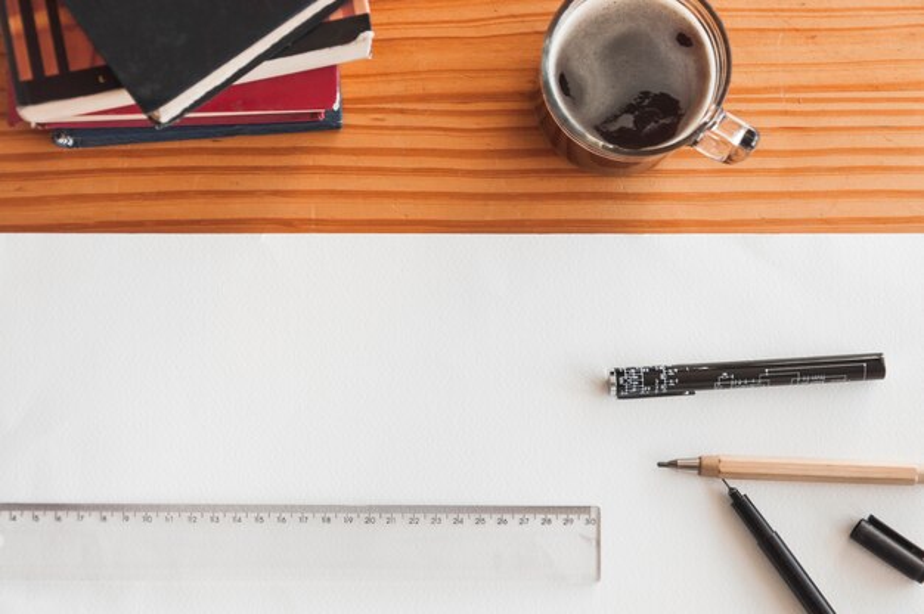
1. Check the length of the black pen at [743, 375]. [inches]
4.9 inches
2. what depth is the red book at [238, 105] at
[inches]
25.2 inches
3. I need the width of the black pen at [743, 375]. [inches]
0.5 inches
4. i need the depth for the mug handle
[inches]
24.9 inches
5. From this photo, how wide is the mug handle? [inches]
1.1 inches
